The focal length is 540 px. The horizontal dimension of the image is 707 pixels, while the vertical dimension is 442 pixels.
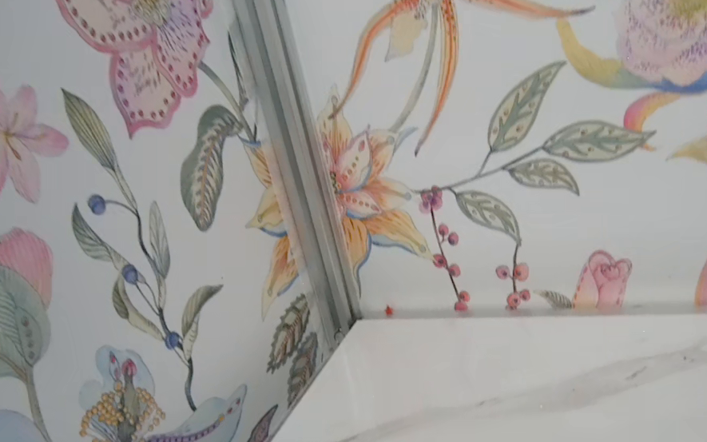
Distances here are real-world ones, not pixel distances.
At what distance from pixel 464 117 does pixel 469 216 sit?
8.8 centimetres

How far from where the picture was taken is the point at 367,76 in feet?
1.73

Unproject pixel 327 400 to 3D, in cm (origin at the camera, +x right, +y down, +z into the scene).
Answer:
(-2.0, 14.1, 44.3)

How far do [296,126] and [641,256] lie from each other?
343 millimetres

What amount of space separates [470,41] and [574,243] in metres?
0.20

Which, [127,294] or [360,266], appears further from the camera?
[360,266]

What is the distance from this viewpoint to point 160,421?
1.307ft

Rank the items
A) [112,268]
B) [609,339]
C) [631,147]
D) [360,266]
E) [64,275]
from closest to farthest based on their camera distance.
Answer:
[64,275]
[112,268]
[609,339]
[631,147]
[360,266]

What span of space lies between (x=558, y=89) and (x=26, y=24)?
380 millimetres

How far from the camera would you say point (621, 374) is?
0.37m

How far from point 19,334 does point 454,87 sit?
1.224ft

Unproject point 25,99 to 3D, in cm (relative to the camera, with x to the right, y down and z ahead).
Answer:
(-18.4, -6.2, 34.4)

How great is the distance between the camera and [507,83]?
479mm

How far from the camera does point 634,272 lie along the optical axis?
0.48 meters

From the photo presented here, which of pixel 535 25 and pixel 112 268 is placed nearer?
pixel 112 268

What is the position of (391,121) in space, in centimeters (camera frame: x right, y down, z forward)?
(3.9, -8.6, 53.2)

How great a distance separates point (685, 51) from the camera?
0.42 meters

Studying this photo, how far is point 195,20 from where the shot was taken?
473 millimetres

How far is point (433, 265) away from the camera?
56.0 centimetres

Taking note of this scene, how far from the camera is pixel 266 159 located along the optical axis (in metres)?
0.54

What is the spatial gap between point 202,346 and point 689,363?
37.8 centimetres

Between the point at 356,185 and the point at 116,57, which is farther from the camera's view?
the point at 356,185

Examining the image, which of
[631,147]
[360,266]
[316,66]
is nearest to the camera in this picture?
[631,147]
